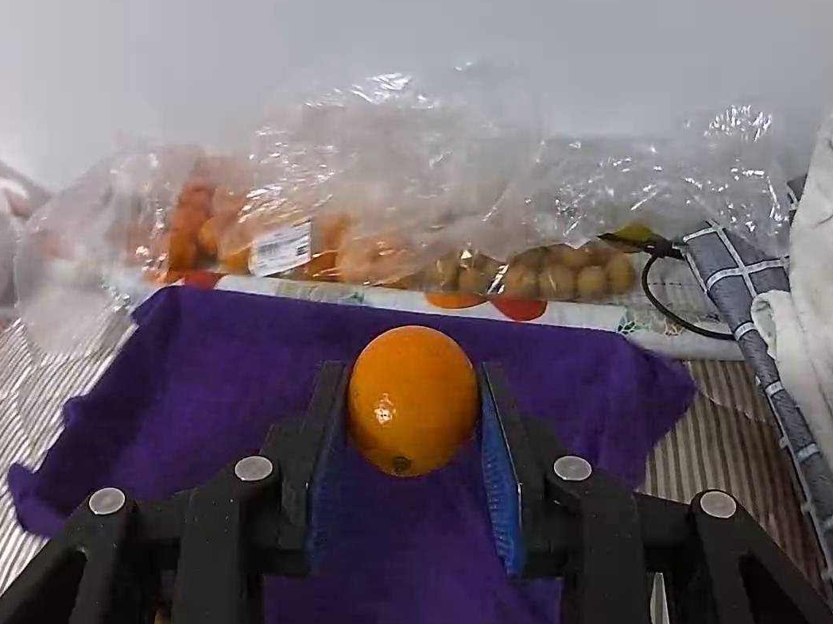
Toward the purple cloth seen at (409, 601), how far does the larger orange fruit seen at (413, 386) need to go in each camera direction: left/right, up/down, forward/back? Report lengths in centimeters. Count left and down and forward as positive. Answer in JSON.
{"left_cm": 0.2, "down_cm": 13.8, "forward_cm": 9.0}

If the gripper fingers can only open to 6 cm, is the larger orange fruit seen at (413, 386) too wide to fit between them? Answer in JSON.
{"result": false}

